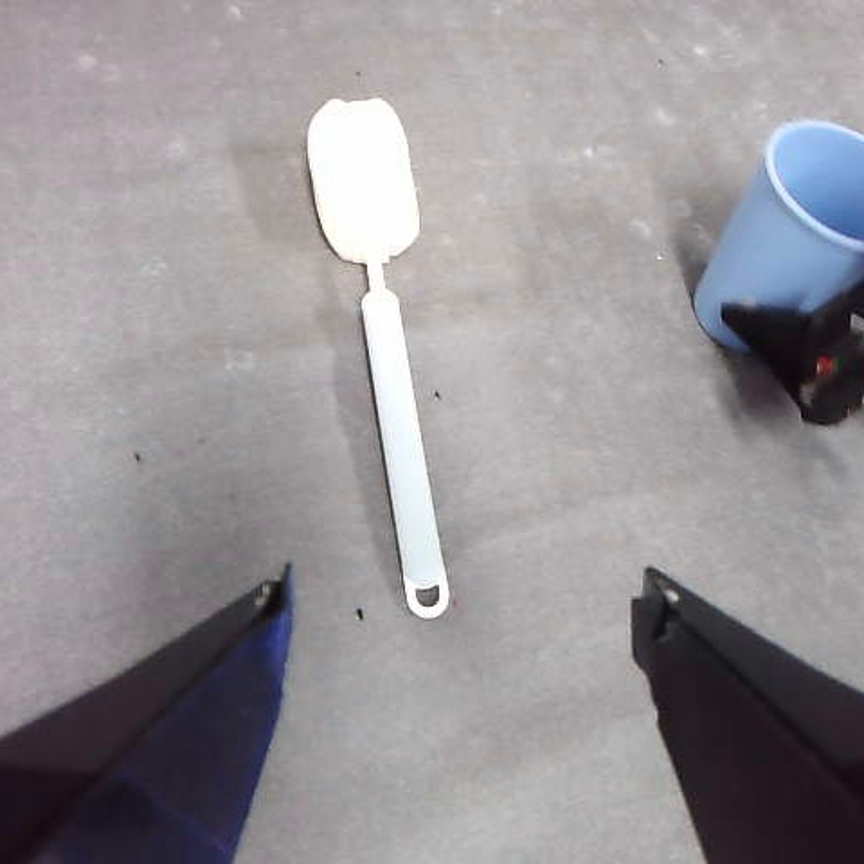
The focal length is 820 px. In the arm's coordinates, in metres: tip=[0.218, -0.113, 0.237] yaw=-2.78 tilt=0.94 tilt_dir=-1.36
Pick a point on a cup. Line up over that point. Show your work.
Cup: pixel (816, 188)
Going straight down, the gripper lands at: (351, 808)
Gap right in the picture ~ 0.211 m
Gap up in the picture ~ 0.288 m
Picture right, in the arm's axes = (cos(yaw), sin(yaw)) = (cos(-2.78), sin(-2.78)) = (-0.935, -0.354)
Picture up, in the arm's axes = (-sin(yaw), cos(yaw)) = (0.354, -0.935)
Move = gap right * picture right + gap up * picture up = 0.211 * (-0.935, -0.354) + 0.288 * (0.354, -0.935) = (-0.095, -0.344) m
New position = tip + move = (0.218, -0.113) + (-0.095, -0.344) = (0.123, -0.457) m
Length of the move = sqrt((-0.095)**2 + (-0.344)**2) = 0.357 m
Lined up already (within 0.02 m)? 0.357 >= 0.02, so no
